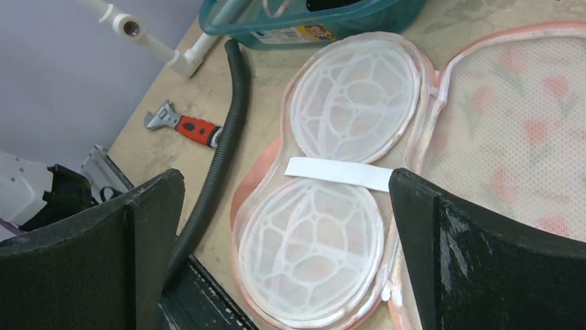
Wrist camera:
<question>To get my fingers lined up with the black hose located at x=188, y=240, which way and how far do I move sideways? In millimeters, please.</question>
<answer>Estimate: 126 millimeters to the left.</answer>
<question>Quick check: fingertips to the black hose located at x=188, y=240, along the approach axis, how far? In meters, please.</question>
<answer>0.097 meters forward.</answer>
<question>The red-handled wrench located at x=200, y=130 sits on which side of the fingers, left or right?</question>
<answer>I'd say left.</answer>
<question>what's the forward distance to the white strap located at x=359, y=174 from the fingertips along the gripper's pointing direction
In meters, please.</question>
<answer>I'd say 0.108 meters.</answer>
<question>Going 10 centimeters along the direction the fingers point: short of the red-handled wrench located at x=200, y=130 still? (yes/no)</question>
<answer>Yes</answer>
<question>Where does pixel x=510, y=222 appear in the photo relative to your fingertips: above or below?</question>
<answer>Pixel x=510, y=222 appears below the fingertips in the photo.</answer>
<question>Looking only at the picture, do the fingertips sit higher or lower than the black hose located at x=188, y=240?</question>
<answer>In the picture, the fingertips appear higher than the black hose located at x=188, y=240.</answer>
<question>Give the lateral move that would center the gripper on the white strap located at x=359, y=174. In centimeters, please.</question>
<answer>Roughly 6.9 centimeters to the right.</answer>
